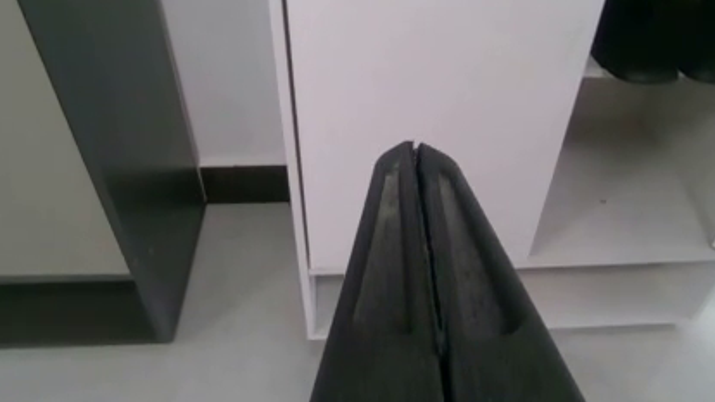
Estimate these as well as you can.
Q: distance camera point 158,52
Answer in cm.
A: 76.6 cm
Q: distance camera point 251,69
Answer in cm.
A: 86.1 cm
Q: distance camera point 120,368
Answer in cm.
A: 78.8 cm
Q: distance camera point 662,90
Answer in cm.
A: 87.5 cm
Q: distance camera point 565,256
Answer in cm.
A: 73.9 cm
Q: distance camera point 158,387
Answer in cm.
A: 76.9 cm
